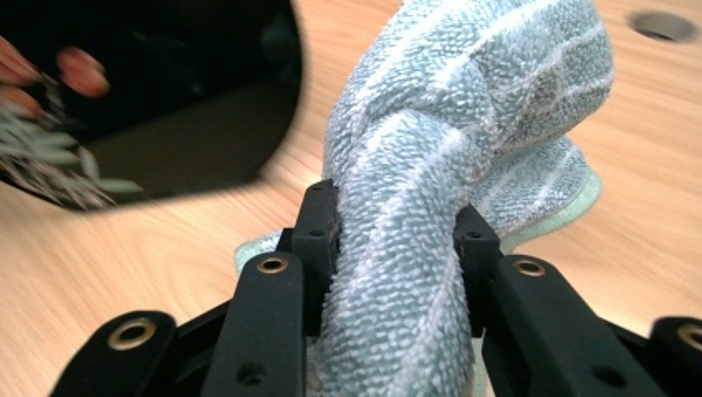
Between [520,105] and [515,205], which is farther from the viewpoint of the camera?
[515,205]

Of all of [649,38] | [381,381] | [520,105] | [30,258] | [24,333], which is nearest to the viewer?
[381,381]

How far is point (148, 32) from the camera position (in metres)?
0.145

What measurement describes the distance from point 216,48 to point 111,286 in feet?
0.417

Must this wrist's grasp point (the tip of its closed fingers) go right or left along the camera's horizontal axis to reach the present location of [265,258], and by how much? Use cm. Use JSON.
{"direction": "left", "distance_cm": 2.6}

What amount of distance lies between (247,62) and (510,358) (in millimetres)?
150

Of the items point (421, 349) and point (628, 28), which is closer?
point (421, 349)

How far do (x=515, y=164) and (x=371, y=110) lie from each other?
5.5 centimetres

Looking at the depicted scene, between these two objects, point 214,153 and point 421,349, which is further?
point 214,153

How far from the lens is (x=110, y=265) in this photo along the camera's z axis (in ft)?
0.609

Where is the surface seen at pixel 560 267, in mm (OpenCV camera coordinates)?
(101, 33, 172)

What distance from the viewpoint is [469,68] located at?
0.276 ft

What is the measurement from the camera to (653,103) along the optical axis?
9.30 inches

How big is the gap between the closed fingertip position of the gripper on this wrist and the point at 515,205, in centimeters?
4.5

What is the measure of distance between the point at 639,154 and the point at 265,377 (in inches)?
9.84

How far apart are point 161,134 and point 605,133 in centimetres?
25.7

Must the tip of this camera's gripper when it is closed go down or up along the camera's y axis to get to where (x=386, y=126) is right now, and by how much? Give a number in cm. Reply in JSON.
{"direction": "up", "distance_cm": 2.4}

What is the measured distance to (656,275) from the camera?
16.7 centimetres

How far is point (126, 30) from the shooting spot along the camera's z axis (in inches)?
5.63

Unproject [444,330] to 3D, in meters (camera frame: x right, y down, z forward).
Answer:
(0.018, 0.025, 0.067)

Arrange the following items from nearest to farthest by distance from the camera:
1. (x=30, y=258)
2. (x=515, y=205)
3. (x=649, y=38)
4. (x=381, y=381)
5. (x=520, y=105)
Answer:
(x=381, y=381) → (x=520, y=105) → (x=515, y=205) → (x=30, y=258) → (x=649, y=38)

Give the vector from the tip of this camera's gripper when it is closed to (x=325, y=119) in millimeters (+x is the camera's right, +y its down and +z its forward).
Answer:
(-26, -59, 130)

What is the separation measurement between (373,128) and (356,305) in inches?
1.67

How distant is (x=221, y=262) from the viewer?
0.183m

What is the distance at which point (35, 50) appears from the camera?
143mm

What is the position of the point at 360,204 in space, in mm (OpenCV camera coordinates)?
(2, 1, 81)

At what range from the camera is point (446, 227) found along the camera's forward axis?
80mm
